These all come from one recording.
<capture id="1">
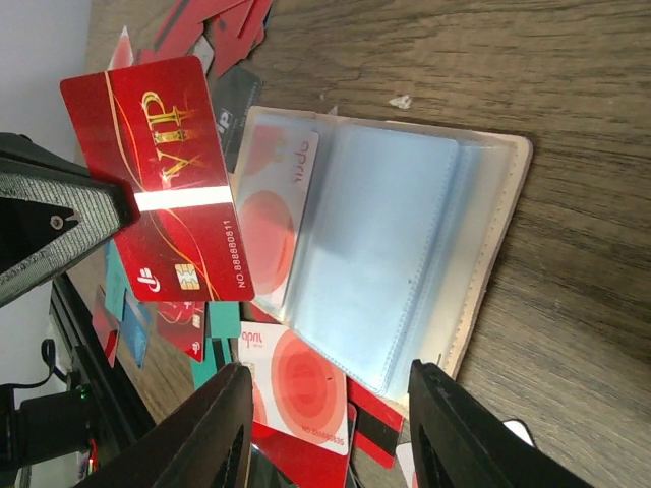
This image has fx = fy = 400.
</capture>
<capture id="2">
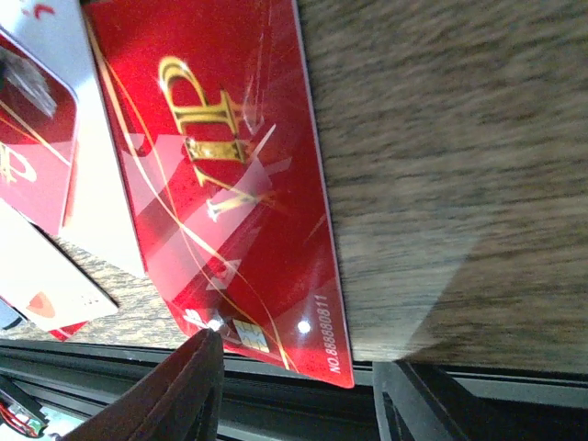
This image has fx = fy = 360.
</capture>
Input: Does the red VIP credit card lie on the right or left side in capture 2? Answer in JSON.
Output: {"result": "left"}
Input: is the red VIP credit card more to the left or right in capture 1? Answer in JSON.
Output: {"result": "left"}
